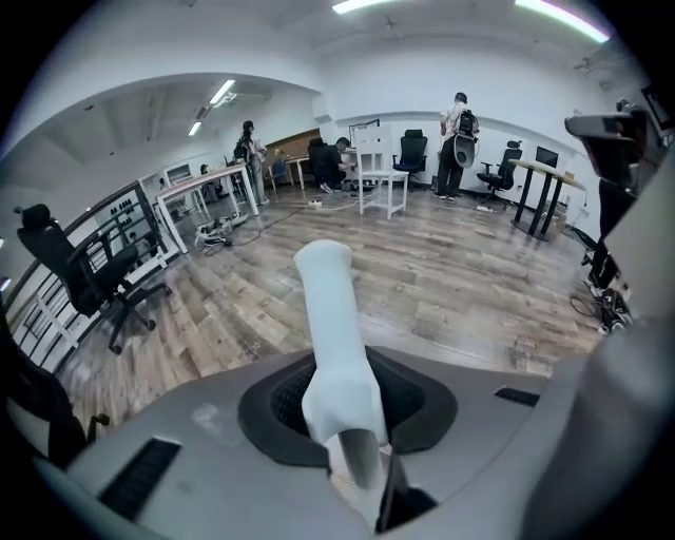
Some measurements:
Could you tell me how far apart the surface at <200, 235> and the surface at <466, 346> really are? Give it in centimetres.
227.5 cm

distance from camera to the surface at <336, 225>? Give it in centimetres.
147.9 cm

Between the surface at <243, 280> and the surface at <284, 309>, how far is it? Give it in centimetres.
42.7 cm

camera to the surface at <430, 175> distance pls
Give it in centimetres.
262.6 cm

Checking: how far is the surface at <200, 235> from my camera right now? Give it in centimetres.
137.4 cm

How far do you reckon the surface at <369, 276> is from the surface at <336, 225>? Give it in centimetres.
80.0 cm

